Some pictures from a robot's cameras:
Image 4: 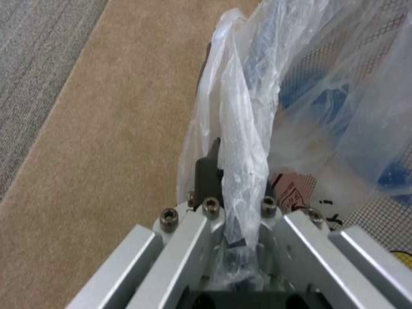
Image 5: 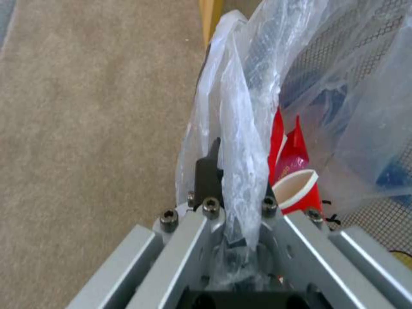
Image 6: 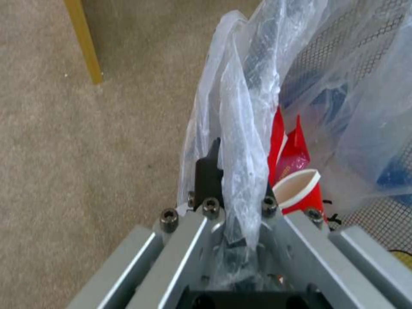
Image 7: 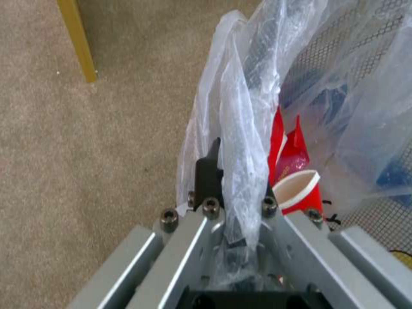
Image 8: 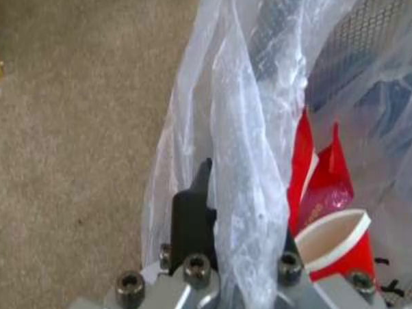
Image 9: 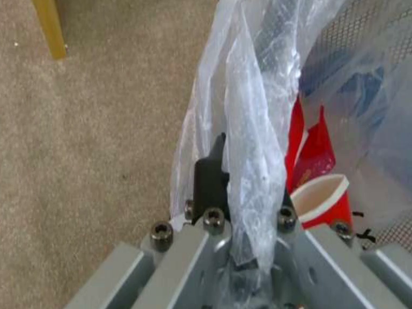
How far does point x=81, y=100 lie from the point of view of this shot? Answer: I'd estimate 18 inches.
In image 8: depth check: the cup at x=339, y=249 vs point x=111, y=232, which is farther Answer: Point x=111, y=232, I'd say.
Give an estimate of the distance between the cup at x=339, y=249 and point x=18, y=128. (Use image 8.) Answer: 17 inches or so.
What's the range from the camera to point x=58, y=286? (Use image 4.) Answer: Roughly 14 inches.
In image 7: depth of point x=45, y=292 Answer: Somewhere near 13 inches.
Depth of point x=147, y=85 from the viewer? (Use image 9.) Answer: Roughly 19 inches.
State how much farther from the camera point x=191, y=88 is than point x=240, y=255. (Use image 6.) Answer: It's 18 inches farther away.
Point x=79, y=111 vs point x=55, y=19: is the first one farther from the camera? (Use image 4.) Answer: nope
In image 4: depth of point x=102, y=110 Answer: Roughly 19 inches.
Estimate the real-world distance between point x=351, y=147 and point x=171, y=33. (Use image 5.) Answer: My estimate is 22 inches.
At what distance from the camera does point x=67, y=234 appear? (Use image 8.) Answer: 16 inches, roughly.
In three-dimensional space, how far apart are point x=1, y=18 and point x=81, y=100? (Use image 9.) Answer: Straight line: 8 inches.
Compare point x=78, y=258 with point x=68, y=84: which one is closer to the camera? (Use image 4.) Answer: That would be point x=78, y=258.
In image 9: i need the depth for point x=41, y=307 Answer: The camera is 13 inches from point x=41, y=307.
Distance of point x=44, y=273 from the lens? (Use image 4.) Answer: Around 14 inches.
